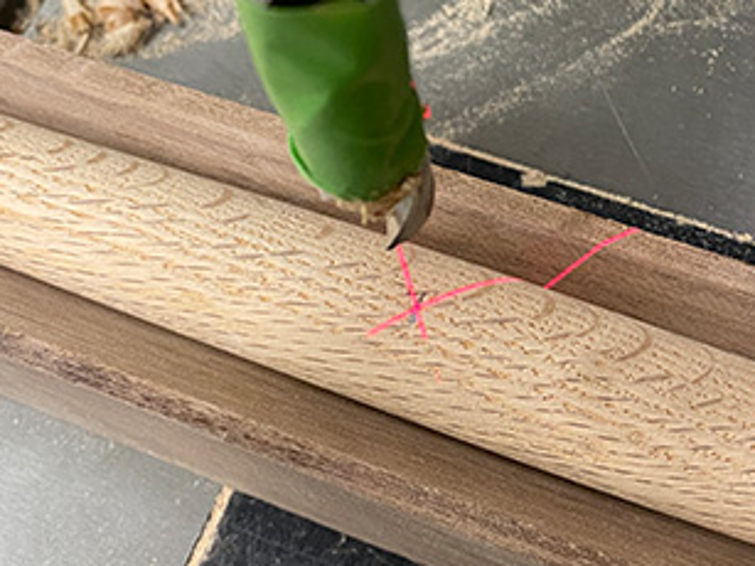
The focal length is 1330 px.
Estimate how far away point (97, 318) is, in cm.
27.2
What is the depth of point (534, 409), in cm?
24.9
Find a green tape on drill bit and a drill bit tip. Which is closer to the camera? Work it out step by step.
Green tape on drill bit: at (340, 82), depth ≈ 17.8 cm
Drill bit tip: at (411, 207), depth ≈ 21.4 cm
Compare the depths: 17.8 < 21.4
Closer: green tape on drill bit
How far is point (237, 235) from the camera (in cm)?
26.3
